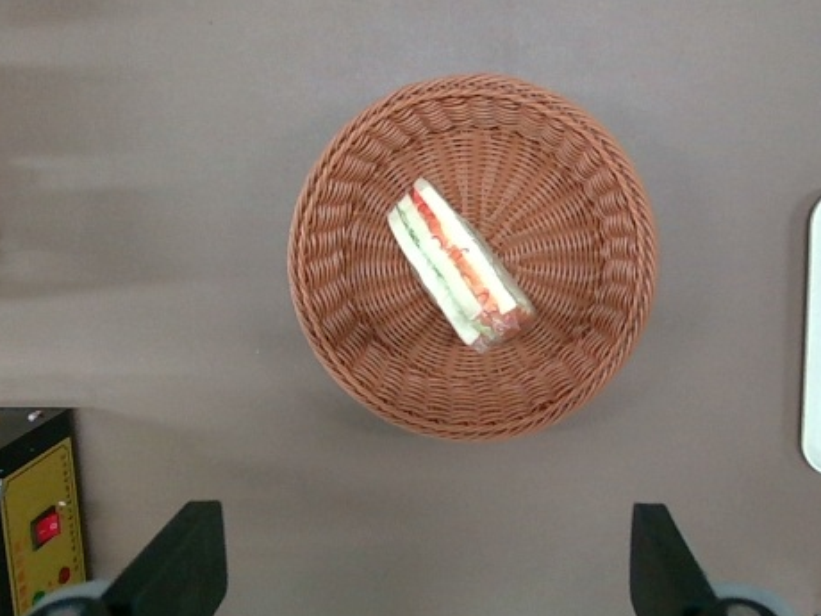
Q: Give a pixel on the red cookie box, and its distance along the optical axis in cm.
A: red cookie box not found
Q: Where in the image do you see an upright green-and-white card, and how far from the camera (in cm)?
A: no upright green-and-white card visible
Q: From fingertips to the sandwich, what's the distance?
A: 35.0 cm
